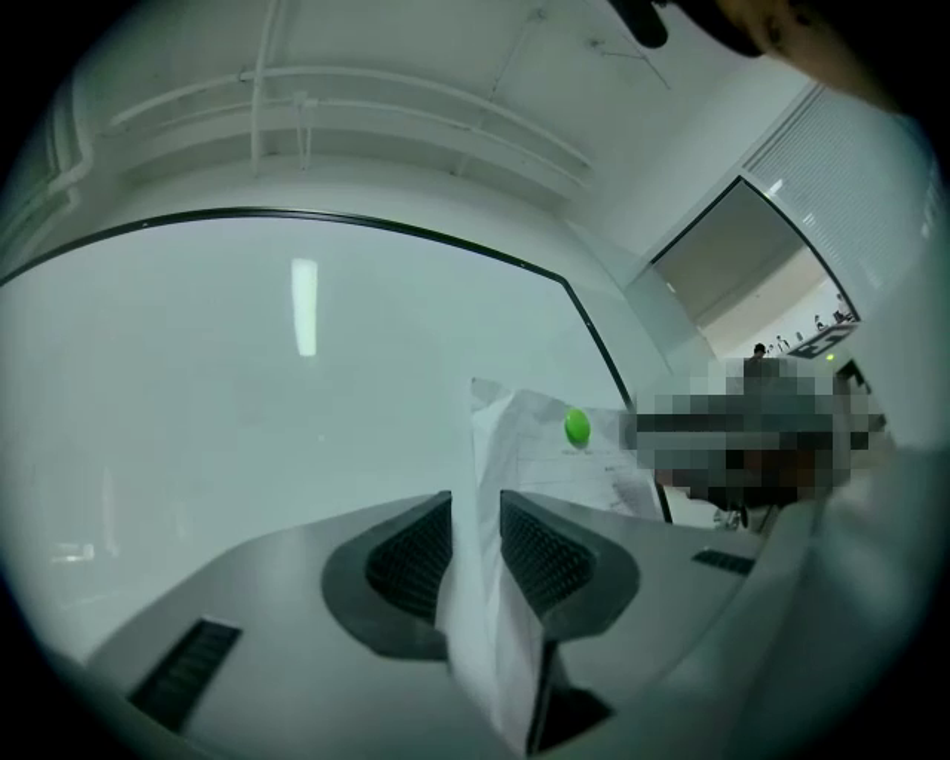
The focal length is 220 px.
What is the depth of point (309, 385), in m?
0.10
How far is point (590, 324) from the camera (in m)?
0.31
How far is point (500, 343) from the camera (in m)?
0.18
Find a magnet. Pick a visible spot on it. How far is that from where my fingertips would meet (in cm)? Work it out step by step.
Where the fingertips would meet: at (492, 483), depth ≈ 11.0 cm
Magnet: at (575, 429), depth ≈ 17.9 cm
Forward = object depth - fingertip depth = 17.9 - 11.0 = 6.9 cm
Right of the fingertips ≈ 7.6 cm
Down from the fingertips ≈ -1.1 cm
Total distance = sqrt(forward^2 + right^2 + down^2) = sqrt(6.9^2 + 7.6^2 + (-1.1)^2) = 10.3 cm
